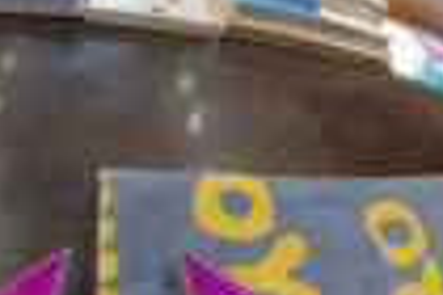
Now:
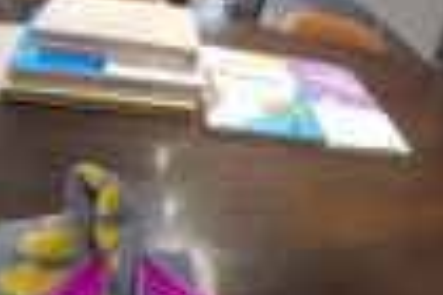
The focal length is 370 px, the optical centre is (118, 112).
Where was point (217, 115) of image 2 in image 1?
[398, 66]
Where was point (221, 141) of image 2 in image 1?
[404, 89]
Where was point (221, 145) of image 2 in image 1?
[406, 93]
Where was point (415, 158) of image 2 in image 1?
out of view
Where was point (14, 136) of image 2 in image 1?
[261, 74]
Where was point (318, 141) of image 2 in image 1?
out of view
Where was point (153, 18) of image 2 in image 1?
out of view
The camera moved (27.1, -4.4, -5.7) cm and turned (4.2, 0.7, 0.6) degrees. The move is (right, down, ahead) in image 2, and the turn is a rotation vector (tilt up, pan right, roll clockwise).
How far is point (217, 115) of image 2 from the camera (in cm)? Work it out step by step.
In image 1: (398, 66)
Lens distortion: too large to triangulate
Estimated depth ≈ 48.9 cm
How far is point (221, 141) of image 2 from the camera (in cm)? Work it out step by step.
In image 1: (404, 89)
Lens distortion: too large to triangulate
Estimated depth ≈ 46.8 cm
